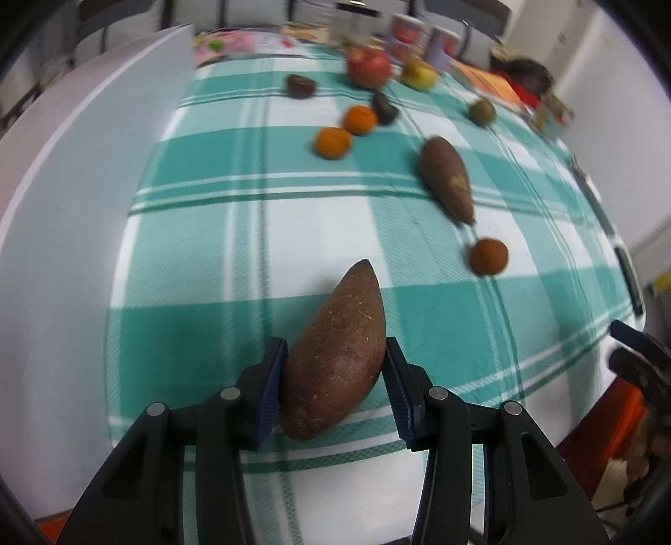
1. Please tell me whether the surface at x=391, y=256 or the surface at x=222, y=404 is farther from the camera.
(A) the surface at x=222, y=404
(B) the surface at x=391, y=256
B
2. Depth estimate for the surface at x=498, y=125, please.
(A) 13.3 in
(B) 4.9 in
(C) 22.0 in
(D) 8.0 in
A
3. Distance of the surface at x=463, y=320 from the lens?
(A) 6.3 in
(B) 9.7 in
A
4. For the surface at x=263, y=455 and the surface at x=162, y=194, which is farther from the camera?
(A) the surface at x=162, y=194
(B) the surface at x=263, y=455
A
